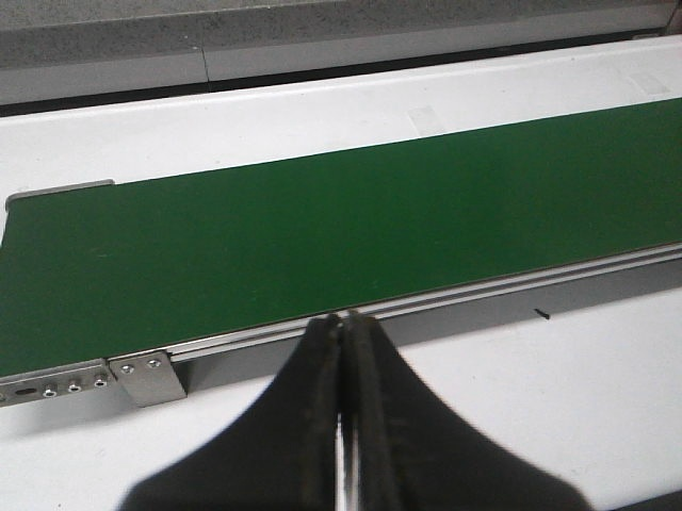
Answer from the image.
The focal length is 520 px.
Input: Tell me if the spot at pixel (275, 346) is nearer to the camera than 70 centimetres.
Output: yes
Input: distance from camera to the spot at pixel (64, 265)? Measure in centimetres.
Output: about 36 centimetres
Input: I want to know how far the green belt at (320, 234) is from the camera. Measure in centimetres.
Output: about 38 centimetres
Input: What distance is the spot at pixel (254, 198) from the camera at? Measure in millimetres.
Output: about 403 millimetres
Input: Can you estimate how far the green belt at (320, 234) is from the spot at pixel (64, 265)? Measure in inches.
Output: about 7 inches
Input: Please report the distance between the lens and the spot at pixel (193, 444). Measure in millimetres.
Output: about 355 millimetres
